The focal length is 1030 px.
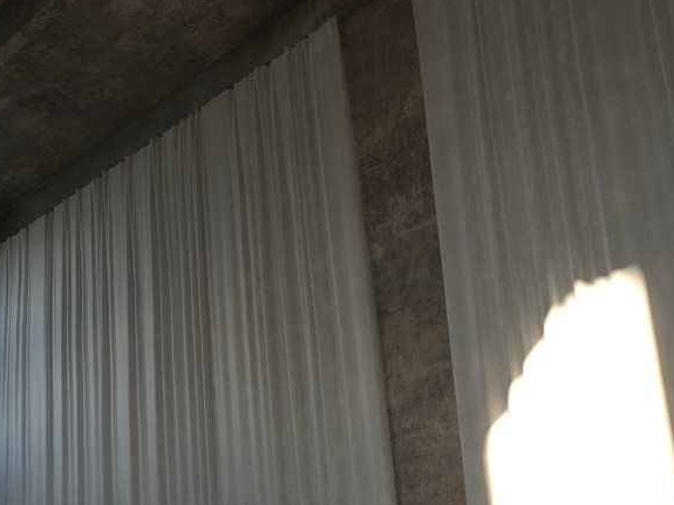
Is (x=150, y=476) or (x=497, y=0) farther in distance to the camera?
(x=150, y=476)

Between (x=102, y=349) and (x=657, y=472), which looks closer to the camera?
(x=657, y=472)

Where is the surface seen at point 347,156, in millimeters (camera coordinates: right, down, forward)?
(122, -1042, 11672)

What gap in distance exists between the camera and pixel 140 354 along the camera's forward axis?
13506 millimetres

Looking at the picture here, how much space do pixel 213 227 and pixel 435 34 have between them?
3739 mm

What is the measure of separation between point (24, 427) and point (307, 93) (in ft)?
21.8

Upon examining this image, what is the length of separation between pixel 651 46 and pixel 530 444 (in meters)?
3.65

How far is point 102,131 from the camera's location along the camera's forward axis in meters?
15.5

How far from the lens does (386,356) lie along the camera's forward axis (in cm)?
1071

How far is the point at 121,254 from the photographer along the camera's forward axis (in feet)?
47.3

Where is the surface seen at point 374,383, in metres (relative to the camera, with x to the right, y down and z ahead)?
(0.38, 1.34, 10.51)

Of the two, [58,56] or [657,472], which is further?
[58,56]

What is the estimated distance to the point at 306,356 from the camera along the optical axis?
11367 millimetres

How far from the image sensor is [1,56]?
12.9 m

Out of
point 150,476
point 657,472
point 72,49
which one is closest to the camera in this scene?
point 657,472

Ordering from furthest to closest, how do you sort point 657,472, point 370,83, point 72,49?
point 72,49, point 370,83, point 657,472

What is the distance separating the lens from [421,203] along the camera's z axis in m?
10.9

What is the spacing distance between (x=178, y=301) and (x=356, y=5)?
4.19m

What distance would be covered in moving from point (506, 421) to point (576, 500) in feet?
3.64

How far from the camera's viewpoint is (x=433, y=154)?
35.3ft

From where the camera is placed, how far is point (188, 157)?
45.3 feet

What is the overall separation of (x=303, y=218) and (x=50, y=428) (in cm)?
540

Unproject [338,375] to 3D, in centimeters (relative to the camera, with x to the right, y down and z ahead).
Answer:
(1, 131, 1098)
